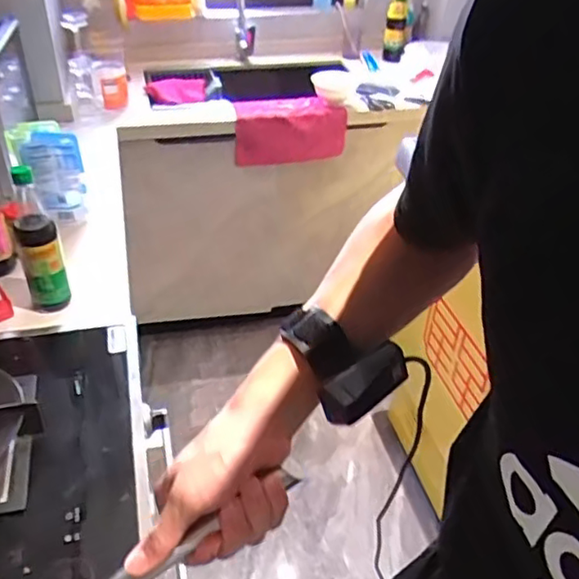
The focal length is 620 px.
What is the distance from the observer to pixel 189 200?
70.91 inches

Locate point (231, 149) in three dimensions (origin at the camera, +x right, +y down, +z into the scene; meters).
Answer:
(-0.167, -0.405, 1.790)

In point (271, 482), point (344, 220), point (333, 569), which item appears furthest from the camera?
point (344, 220)

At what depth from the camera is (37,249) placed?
0.96 m

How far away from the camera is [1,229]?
1.11 m

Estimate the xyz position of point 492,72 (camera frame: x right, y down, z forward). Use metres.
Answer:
(0.085, -0.090, 0.262)

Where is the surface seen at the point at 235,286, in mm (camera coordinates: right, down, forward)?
(-177, -9, 2003)

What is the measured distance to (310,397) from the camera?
45.5 centimetres

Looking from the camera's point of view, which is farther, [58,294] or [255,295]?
[255,295]

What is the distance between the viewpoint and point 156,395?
2.04 m

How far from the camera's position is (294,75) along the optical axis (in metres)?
2.18

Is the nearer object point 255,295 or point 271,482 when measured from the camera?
point 271,482

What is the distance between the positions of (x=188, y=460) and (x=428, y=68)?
6.082 ft

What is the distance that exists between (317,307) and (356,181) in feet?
4.90

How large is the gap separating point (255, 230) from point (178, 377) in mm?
581

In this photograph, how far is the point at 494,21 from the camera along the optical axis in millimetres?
248

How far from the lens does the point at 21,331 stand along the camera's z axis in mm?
1028

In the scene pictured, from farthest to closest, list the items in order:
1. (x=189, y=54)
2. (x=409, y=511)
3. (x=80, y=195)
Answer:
(x=189, y=54), (x=409, y=511), (x=80, y=195)

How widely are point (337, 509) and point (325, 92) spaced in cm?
118.1

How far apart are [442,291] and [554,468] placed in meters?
0.24

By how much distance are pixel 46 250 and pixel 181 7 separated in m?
1.33

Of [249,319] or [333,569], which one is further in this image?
[249,319]

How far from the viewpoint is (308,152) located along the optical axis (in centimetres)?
185.5
